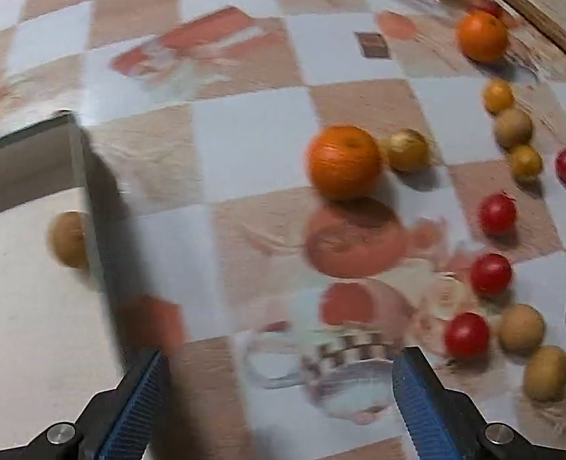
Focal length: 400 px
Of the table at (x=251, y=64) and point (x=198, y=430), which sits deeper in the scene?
the table at (x=251, y=64)
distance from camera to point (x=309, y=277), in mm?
184 millimeters
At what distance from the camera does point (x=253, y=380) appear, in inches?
6.5 inches
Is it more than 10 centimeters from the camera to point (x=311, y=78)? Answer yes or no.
yes
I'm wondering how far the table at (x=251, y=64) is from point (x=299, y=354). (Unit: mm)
164 millimeters
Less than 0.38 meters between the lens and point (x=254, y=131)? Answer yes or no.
yes
